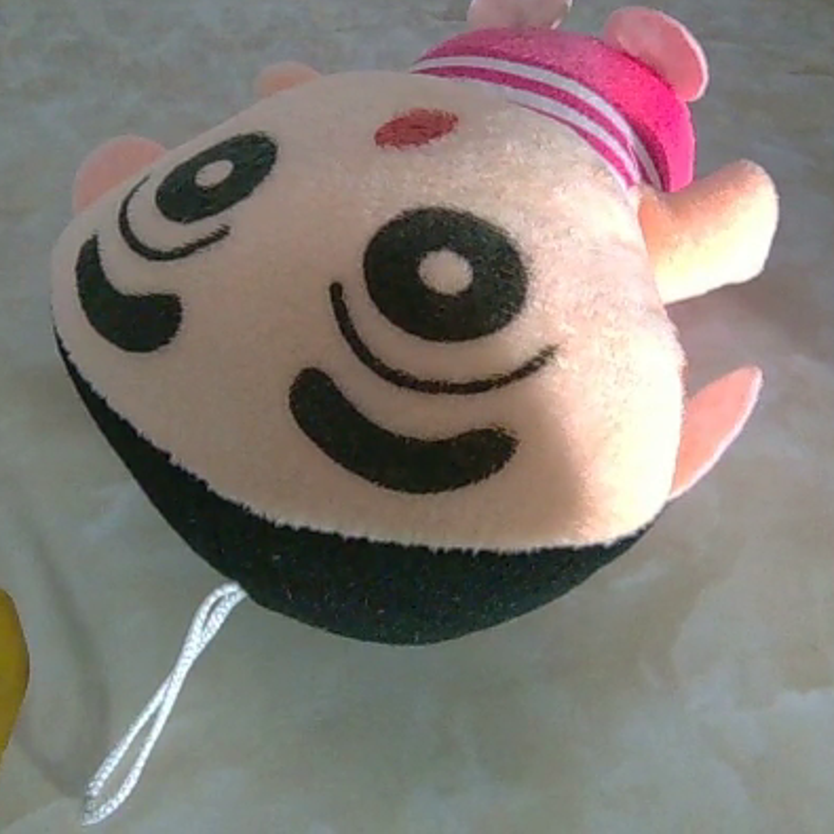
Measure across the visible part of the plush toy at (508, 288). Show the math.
Actual size ~ 14.4 cm
Edge pixels: (128, 466), (762, 170)
Size in the image = sqrt((762 - 128)**2 + (466 - 170)**2) = 700 px
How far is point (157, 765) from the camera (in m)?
0.150
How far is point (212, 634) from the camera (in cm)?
16.7
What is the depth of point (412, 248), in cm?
11.9
